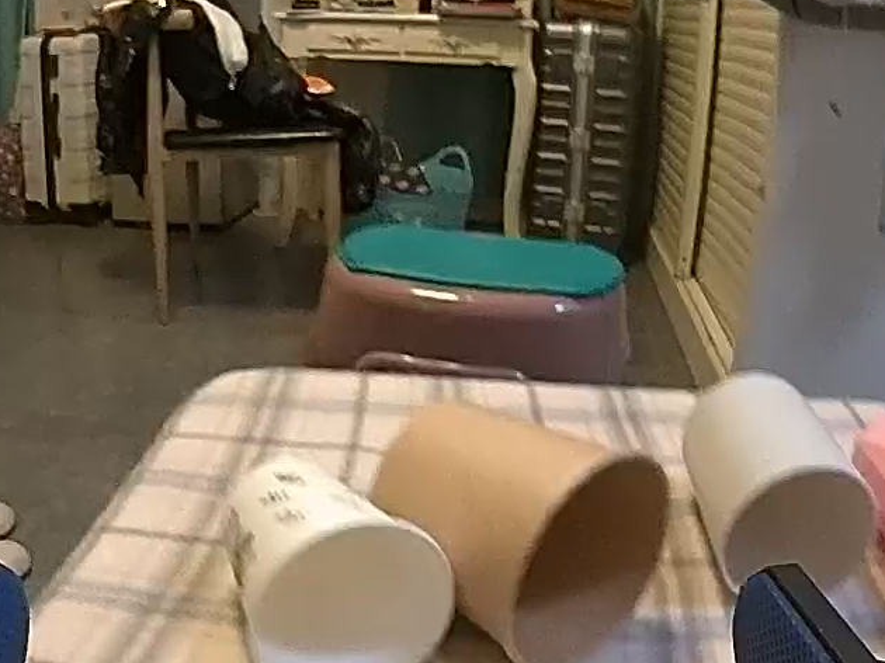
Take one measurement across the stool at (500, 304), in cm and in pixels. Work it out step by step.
True size ~ 31.7 cm
Edge pixels: (321, 293), (626, 312)
Apparent size = sqrt((626 - 321)**2 + (312 - 293)**2) = 306 px
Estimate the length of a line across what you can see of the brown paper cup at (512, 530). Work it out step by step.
True size ~ 7.2 cm
Edge pixels: (484, 630), (542, 429)
Apparent size = sqrt((542 - 484)**2 + (630 - 429)**2) = 209 px
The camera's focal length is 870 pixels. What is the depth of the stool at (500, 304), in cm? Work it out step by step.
Distance = focal length * true size / apparent size = 870 * 31.7 / 306 = 90.1 cm
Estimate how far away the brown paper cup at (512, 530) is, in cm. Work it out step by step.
Distance = focal length * true size / apparent size = 870 * 7.2 / 209 = 30.0 cm
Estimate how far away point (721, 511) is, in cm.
32.4
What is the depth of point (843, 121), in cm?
116.4
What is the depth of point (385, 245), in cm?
97.6
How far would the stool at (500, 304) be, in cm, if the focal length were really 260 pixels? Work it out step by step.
Distance = focal length * true size / apparent size = 260 * 31.7 / 306 = 26.9 cm
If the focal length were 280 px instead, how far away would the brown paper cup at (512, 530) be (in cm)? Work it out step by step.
Distance = focal length * true size / apparent size = 280 * 7.2 / 209 = 9.6 cm
